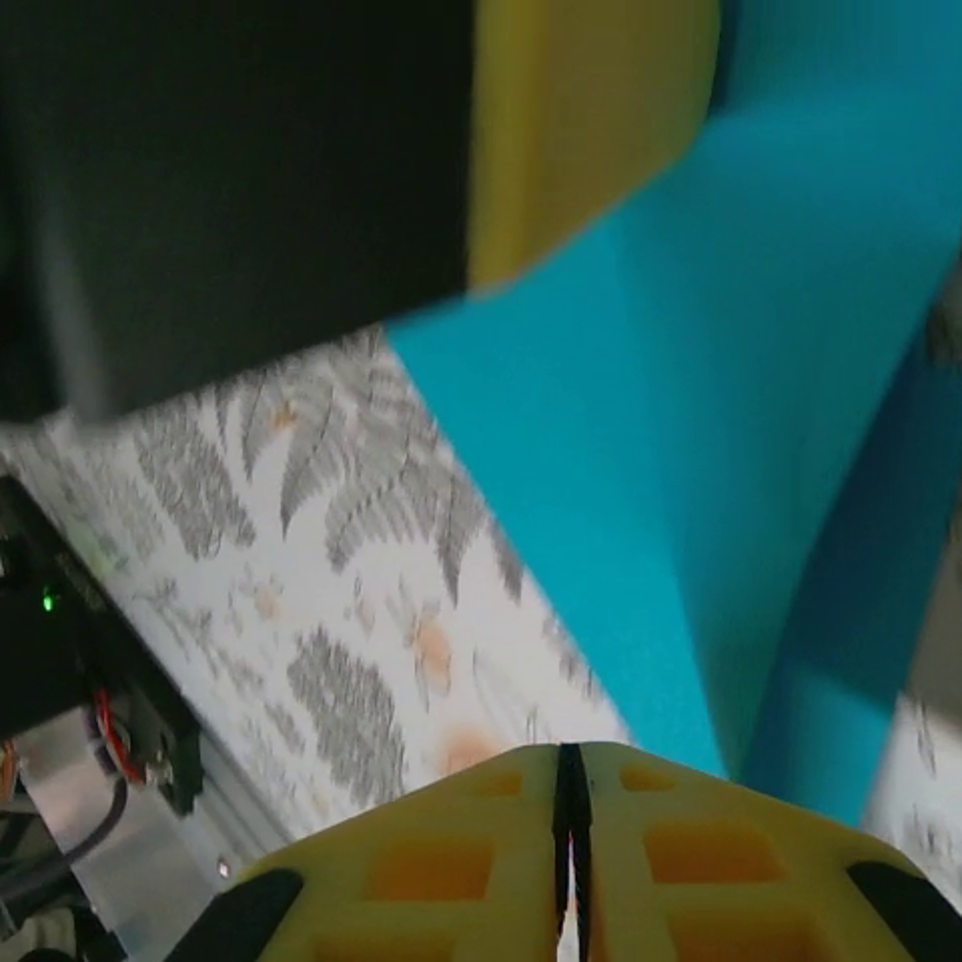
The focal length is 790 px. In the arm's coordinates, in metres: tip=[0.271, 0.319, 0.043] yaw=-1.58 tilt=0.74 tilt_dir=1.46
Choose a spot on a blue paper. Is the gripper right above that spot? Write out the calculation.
Blue paper: pixel (660, 405)
Going straight down, the gripper lands at: (713, 662)
Error right in the image ≈ -0.010 m
Error up in the image ≈ 0.037 m
Image right, in the arm's axes = (cos(yaw), sin(yaw)) = (cos(-1.58), sin(-1.58)) = (-0.009, -1.000)
Image up, in the arm's axes = (-sin(yaw), cos(yaw)) = (1.000, -0.009)
Move = error right * image right + error up * image up = -0.010 * (-0.009, -1.000) + 0.037 * (1.000, -0.009) = (0.037, 0.010) m
New position = tip + move = (0.271, 0.319) + (0.037, 0.010) = (0.308, 0.329) m
Length of the move = sqrt(0.037^2 + 0.010^2) = 0.038 m
Lined up (within 0.02 m)? 0.038 >= 0.02, so no
